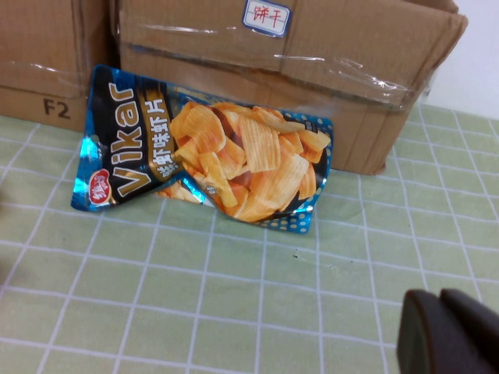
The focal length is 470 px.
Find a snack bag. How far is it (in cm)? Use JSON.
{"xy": [175, 142], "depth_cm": 40.1}
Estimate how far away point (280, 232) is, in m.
0.433
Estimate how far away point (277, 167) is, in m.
0.411
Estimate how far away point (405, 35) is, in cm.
38.2
